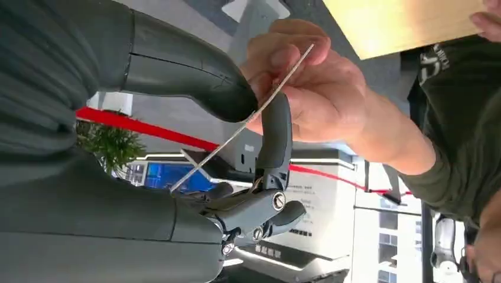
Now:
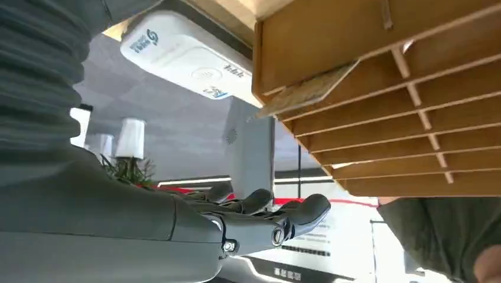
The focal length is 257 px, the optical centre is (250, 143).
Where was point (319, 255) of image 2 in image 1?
[301, 235]
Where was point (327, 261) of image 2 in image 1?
[308, 241]
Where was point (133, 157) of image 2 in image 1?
[119, 111]
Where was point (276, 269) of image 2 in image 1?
[257, 246]
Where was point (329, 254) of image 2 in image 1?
[310, 235]
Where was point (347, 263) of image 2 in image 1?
[327, 244]
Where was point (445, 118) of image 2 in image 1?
out of view
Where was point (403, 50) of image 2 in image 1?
out of view
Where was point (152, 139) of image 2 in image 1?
[140, 100]
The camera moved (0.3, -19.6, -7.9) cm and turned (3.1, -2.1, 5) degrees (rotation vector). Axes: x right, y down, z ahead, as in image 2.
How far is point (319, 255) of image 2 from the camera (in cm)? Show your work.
Match in image 1: (301, 235)
Lens distortion: small
Without the rotation = (301, 235) rotated by (-3.1, 2.1, -5) degrees = (321, 246)
Parallax in y = 246 - 255 = -9 px, too small to triangulate
Depth by eye ≈ 449.6 cm
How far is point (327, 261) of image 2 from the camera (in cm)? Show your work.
Match in image 1: (308, 241)
Lens distortion: small
Without the rotation = (308, 241) rotated by (-3.1, 2.1, -5) degrees = (329, 252)
Parallax in y = 252 - 261 = -9 px, too small to triangulate
Depth by eye ≈ 439.8 cm
